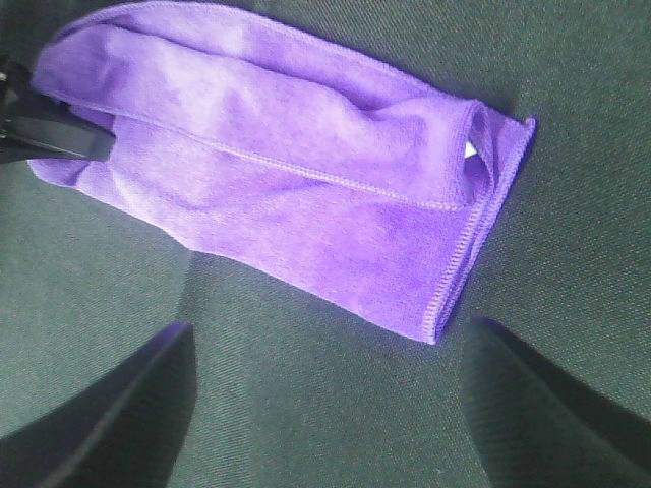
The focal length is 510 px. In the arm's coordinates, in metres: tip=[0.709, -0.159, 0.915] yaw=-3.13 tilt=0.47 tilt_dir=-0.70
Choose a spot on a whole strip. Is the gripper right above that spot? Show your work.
Whole strip: pixel (304, 193)
Spot straight below the gripper: (422, 271)
Offset right in the image ≈ -0.064 m
Offset up in the image ≈ 0.040 m
Image right, in the arm's axes = (cos(yaw), sin(yaw)) = (cos(-3.13), sin(-3.13)) = (-1.000, -0.012)
Image up, in the arm's axes = (-sin(yaw), cos(yaw)) = (0.012, -1.000)
Move = offset right × image right + offset up × image up = -0.064 × (-1.000, -0.012) + 0.040 × (0.012, -1.000) = (0.064, -0.039) m
New position = tip + move = (0.709, -0.159) + (0.064, -0.039) = (0.773, -0.198) m
Length of the move = √(0.064² + (-0.039)²) = 0.075 m
Lined up (within 0.02 m)? 0.075 ≥ 0.02, so no
